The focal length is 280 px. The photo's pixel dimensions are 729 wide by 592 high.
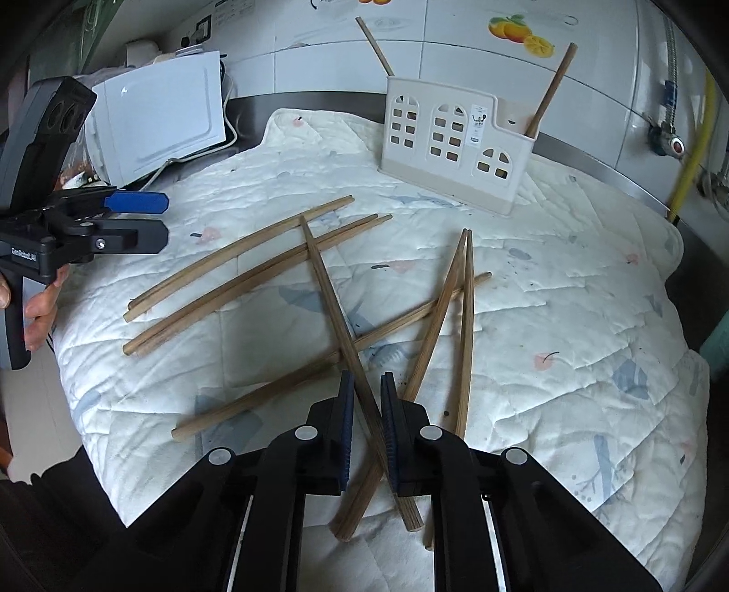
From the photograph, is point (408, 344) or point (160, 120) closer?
point (408, 344)

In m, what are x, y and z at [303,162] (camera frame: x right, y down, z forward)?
(-0.092, -0.226, 0.381)

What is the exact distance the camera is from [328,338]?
0.516 ft

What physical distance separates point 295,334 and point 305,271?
57mm

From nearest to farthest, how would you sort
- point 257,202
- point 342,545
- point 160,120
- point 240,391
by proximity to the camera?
1. point 342,545
2. point 240,391
3. point 257,202
4. point 160,120

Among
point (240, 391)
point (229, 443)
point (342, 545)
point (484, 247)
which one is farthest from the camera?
point (484, 247)

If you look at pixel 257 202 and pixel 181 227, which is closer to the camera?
pixel 181 227

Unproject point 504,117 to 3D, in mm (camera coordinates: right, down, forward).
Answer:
(176, -241, 258)

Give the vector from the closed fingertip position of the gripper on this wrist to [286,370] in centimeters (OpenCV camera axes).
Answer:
(-4.2, -0.4, 1.3)

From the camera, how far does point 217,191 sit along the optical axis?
12.06 inches

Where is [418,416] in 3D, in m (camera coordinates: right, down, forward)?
(0.018, 0.036, 0.088)

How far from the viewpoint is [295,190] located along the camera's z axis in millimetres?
299

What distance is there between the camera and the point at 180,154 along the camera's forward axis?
434 mm

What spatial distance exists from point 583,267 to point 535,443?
0.228m

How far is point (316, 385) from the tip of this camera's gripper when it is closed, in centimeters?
2.6

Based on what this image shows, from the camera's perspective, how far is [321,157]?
40.0 cm

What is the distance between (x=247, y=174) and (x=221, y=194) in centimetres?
7.0

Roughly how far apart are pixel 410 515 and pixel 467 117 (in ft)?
1.134

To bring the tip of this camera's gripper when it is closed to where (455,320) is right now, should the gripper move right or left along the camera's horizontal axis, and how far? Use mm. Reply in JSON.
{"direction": "right", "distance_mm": 57}

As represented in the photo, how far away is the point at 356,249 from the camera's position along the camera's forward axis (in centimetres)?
22.1

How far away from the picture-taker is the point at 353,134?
1.344 ft

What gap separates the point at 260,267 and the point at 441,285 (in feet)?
0.435

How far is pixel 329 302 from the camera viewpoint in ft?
0.563

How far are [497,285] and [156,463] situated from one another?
0.824 feet

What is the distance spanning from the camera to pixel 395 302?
17.9 cm

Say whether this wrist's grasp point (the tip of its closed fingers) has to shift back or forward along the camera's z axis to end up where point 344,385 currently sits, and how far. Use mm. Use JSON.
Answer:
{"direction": "back", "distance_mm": 21}

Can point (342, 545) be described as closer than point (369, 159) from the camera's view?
Yes
